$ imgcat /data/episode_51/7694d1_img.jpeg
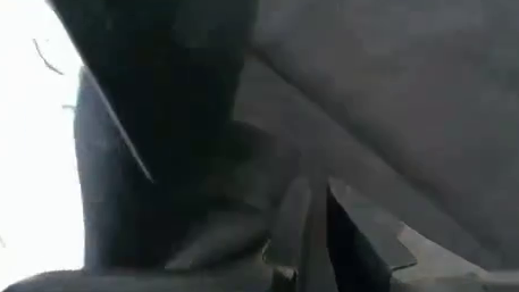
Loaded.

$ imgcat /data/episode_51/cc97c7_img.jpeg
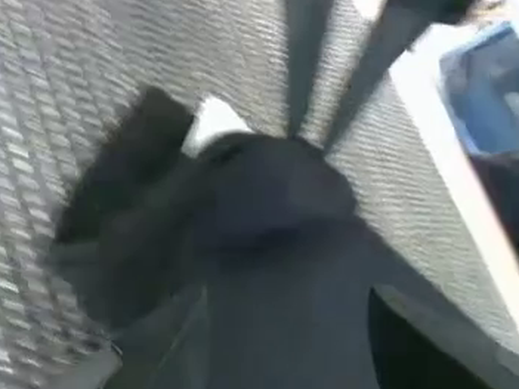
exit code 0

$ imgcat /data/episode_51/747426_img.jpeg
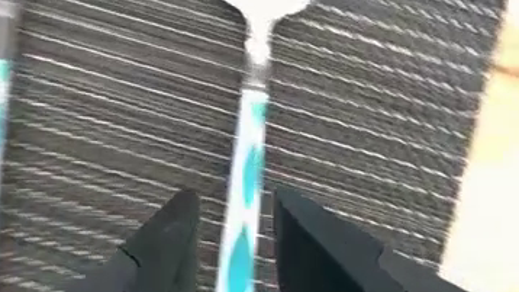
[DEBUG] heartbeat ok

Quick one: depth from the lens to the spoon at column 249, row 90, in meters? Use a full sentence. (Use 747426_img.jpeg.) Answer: From the look of it, the spoon at column 249, row 90 is 0.159 metres from the camera.
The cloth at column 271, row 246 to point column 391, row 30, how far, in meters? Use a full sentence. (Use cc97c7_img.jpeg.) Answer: The distance of the cloth at column 271, row 246 from point column 391, row 30 is about 0.086 metres.
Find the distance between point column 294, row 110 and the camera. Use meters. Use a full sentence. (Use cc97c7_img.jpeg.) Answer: Point column 294, row 110 appears at a camera distance of 0.176 metres.
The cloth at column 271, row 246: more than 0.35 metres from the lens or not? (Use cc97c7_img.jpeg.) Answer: No.
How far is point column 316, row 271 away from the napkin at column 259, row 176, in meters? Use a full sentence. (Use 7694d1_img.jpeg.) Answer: As the crow flies, point column 316, row 271 to the napkin at column 259, row 176 is 0.034 metres.
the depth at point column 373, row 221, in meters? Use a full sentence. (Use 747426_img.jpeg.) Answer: In camera coordinates, point column 373, row 221 has a depth of 0.164 metres.
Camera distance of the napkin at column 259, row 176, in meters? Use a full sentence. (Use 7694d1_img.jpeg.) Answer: The camera sees the napkin at column 259, row 176 at a depth of 0.121 metres.
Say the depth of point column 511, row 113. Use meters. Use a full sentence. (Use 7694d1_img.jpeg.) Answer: Along the camera's viewing axis, point column 511, row 113 is 0.132 metres out.
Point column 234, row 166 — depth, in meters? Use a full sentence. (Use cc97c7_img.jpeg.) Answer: The z-distance from the camera to point column 234, row 166 is 0.186 metres.
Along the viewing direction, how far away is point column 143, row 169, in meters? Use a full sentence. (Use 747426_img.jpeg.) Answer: From where the picture was taken, point column 143, row 169 is about 0.154 metres away.
